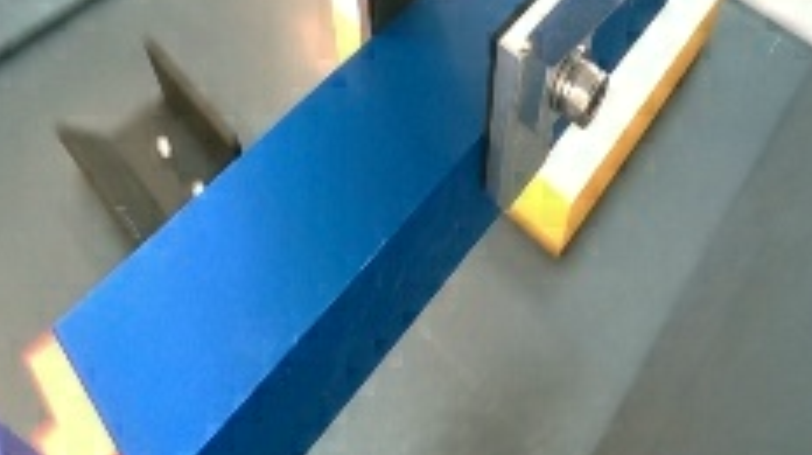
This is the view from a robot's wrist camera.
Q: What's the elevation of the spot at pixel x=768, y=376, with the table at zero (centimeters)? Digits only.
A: 6.6
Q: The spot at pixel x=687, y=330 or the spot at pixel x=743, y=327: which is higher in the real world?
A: spot at pixel x=743, y=327
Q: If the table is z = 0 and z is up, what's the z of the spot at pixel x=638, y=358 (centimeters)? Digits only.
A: 0.0
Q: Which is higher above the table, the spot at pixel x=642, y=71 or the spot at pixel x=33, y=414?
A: spot at pixel x=642, y=71
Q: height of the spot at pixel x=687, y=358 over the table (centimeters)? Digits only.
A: 3.0
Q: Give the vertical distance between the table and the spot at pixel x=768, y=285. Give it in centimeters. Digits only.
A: 4.9
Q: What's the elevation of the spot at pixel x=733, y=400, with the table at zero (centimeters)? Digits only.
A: 5.7
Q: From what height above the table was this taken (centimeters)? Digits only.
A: 32.6
